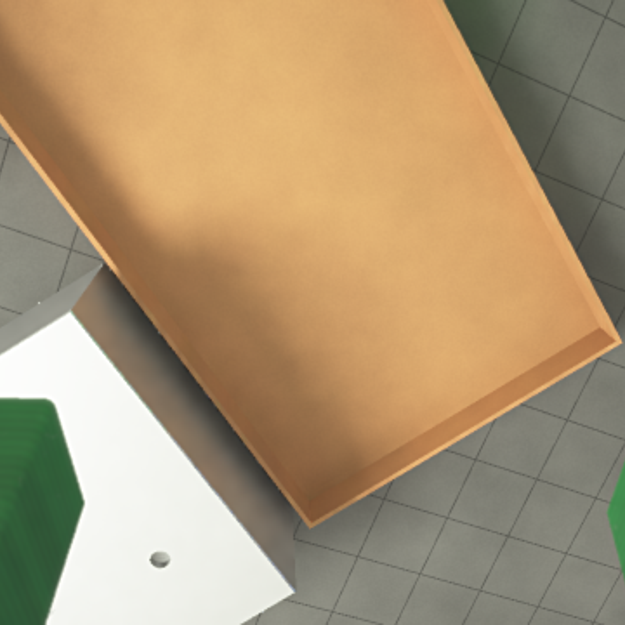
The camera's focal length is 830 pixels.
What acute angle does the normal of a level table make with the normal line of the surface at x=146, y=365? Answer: about 90°
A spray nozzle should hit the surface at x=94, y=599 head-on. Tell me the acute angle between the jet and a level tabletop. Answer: about 90°
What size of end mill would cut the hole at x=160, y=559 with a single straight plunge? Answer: about 0.6 centimeters
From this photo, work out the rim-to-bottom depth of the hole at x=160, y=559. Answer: about 0.3 centimeters
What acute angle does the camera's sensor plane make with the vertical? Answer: about 71°
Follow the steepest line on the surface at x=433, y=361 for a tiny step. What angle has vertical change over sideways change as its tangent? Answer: about 0°
